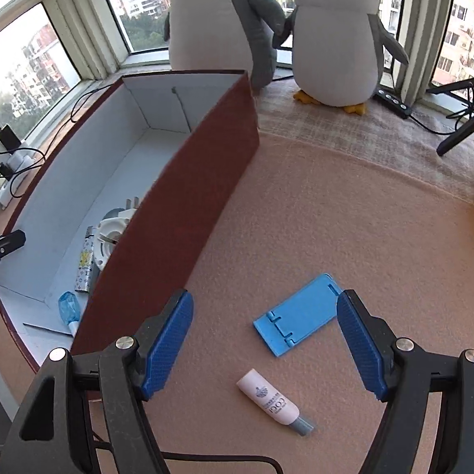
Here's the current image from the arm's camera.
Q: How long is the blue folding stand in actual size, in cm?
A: 7.9 centimeters
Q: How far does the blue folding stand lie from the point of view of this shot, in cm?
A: 20.1 centimeters
